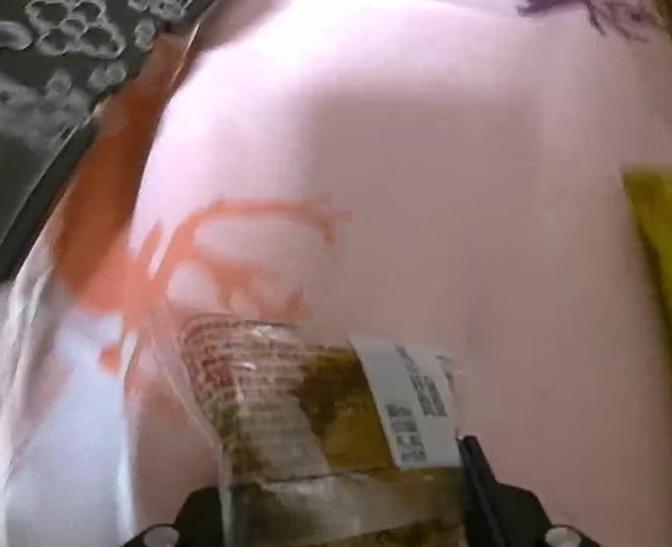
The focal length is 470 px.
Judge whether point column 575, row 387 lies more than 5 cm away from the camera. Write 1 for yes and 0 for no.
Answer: 1
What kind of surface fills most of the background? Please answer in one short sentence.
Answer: The background is mostly a pale pink fabric with printed designs.
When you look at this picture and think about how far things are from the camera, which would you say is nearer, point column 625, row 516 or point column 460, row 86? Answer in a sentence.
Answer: Comparing how far point column 625, row 516 and point column 460, row 86 are from the camera, the nearer is point column 625, row 516.
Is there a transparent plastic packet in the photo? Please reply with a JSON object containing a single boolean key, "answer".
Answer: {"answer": true}
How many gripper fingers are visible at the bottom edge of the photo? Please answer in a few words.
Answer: Two gripper fingers.
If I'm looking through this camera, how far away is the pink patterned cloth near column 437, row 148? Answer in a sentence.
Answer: Relative to the camera, the pink patterned cloth near column 437, row 148 sits at a depth of 17.8 cm.
